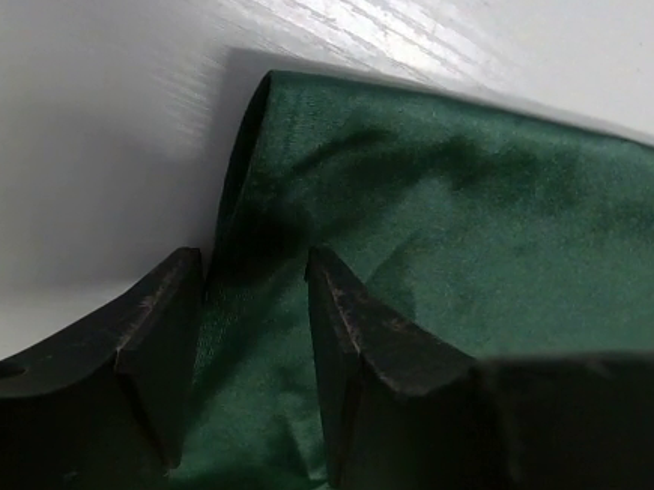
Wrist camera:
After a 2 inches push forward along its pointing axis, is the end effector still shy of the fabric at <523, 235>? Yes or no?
No.
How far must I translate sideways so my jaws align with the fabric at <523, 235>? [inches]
right 3
